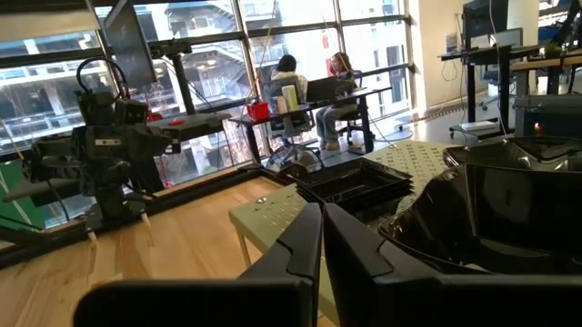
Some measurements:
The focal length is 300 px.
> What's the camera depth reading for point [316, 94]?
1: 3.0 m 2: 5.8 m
1
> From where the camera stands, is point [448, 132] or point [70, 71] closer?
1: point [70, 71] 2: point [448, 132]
1
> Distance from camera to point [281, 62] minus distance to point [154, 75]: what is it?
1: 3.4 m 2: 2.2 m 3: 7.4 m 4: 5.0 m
2
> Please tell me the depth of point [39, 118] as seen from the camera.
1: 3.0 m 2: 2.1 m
1
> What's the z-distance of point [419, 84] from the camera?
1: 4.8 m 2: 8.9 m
1
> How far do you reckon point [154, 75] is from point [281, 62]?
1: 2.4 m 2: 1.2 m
1
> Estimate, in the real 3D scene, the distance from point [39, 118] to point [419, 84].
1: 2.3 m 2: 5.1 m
2
